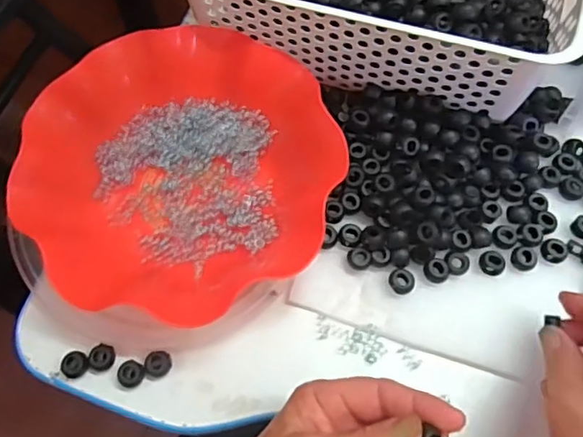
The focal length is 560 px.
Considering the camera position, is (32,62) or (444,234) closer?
(444,234)

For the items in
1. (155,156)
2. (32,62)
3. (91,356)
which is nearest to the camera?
(91,356)

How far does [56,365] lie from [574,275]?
1.226ft

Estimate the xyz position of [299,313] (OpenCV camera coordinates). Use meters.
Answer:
(0.005, 0.066, 0.421)

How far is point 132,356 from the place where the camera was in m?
0.403

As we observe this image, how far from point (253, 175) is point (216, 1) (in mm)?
140

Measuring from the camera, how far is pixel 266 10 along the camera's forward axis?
0.407 meters

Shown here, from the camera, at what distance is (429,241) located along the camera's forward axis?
0.408 m

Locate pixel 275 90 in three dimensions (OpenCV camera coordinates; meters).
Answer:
(-0.014, -0.103, 0.438)

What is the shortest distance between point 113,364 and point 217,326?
7.5 centimetres

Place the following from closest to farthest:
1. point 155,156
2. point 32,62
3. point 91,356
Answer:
point 91,356 < point 155,156 < point 32,62

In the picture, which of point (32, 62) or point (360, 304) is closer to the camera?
point (360, 304)

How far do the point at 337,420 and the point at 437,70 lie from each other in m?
0.248

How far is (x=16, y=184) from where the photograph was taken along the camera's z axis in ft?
1.257

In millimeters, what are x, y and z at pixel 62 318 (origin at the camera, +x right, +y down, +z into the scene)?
(-165, 70, 408)

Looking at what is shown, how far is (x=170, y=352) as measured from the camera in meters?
0.406

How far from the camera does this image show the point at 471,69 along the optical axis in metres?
0.399

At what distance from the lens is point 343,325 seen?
41.7 cm

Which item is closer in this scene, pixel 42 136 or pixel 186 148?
pixel 42 136

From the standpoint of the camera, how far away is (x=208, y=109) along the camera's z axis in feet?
1.495

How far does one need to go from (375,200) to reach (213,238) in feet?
0.411

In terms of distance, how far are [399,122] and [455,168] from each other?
5.6 cm

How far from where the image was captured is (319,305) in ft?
1.382
